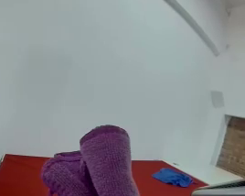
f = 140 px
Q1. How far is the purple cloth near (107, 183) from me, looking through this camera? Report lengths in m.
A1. Approx. 0.061 m

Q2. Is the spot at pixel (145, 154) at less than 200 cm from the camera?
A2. Yes

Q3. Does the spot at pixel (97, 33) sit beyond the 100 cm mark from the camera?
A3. No

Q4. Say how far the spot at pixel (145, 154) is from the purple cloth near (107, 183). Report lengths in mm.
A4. Approx. 1087 mm

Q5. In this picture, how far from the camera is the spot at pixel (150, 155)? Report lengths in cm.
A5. Approx. 107.6 cm

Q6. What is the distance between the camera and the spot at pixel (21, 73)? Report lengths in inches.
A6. Approx. 24.2 in

